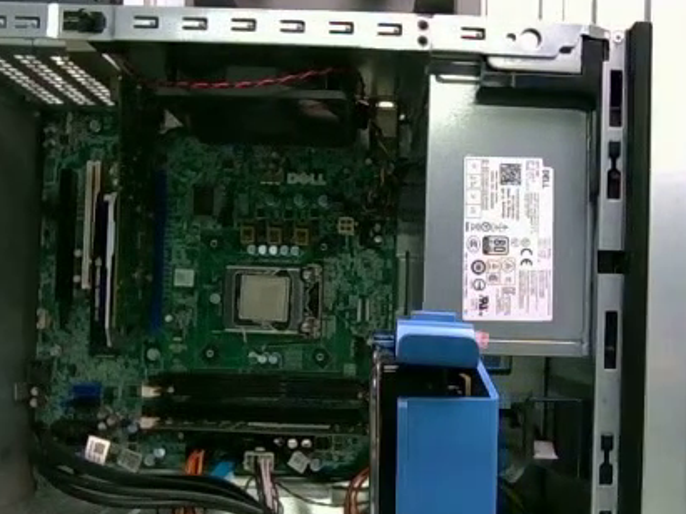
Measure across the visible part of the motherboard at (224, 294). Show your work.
Physical size ≈ 24.1 cm
Endpoints: (41, 285), (394, 303)
Size in the image = √((394 − 41)² + (303 − 285)²) = 353 px
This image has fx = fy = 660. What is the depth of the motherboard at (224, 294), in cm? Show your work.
Depth = focal length × physical size / size in the image = 660 × 24.1 / 353 = 45.1 cm
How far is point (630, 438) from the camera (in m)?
0.298
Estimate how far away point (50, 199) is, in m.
0.447
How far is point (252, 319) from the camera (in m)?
0.443
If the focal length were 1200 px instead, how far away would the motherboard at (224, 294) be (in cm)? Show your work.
Depth = focal length × physical size / size in the image = 1200 × 24.1 / 353 = 81.9 cm
